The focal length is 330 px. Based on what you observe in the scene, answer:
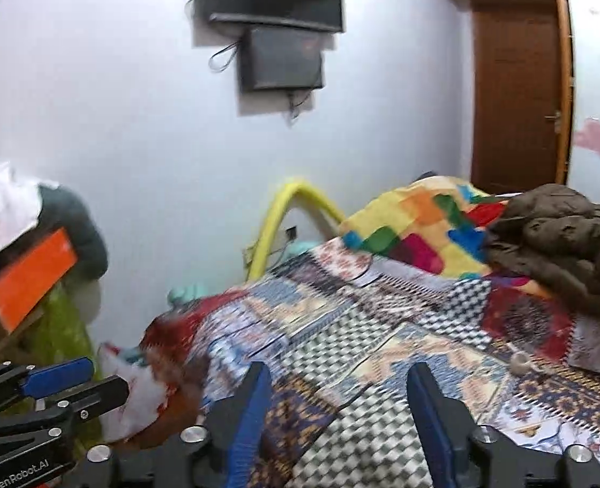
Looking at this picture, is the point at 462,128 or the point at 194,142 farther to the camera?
the point at 462,128

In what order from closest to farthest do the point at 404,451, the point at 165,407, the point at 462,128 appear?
the point at 404,451 < the point at 165,407 < the point at 462,128

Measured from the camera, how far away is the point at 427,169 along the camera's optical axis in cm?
238.1

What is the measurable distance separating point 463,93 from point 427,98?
0.69m

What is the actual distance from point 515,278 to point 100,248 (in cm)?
114.3

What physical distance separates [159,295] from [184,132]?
2.119 feet

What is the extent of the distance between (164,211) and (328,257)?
2.235ft

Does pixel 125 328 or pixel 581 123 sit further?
pixel 581 123

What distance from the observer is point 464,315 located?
0.64 m

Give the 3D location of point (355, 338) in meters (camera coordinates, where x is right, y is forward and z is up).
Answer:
(0.102, 0.585, -0.173)

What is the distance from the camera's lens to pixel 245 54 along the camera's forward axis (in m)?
1.18

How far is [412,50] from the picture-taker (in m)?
1.91

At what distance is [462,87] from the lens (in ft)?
8.13

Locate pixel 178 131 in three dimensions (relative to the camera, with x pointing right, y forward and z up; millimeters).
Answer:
(-465, 1153, 435)

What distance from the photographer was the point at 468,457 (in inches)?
2.44

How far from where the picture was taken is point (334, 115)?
1634mm

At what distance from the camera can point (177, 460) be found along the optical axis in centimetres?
6.3
